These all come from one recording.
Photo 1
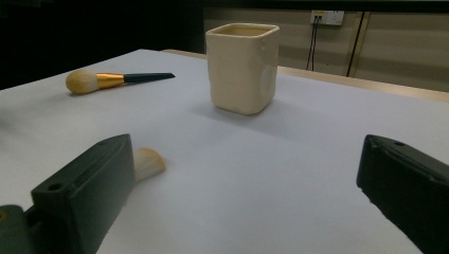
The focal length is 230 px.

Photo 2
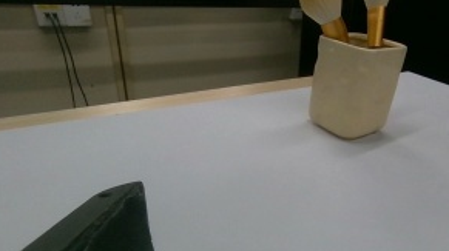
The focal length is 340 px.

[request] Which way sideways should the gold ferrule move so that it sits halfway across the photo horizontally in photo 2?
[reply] left
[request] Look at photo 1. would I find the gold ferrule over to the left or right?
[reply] left
